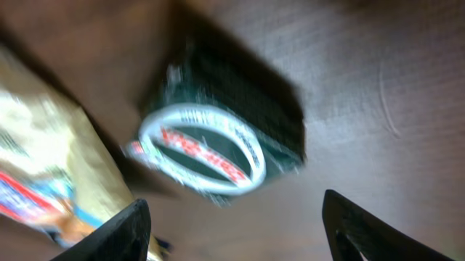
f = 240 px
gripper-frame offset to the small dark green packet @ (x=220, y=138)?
0.4 cm left, 2.9 cm up and 1.2 cm forward

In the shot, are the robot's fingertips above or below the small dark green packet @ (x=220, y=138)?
below

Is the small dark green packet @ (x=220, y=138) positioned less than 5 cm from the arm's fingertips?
yes

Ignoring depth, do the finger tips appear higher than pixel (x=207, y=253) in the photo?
yes

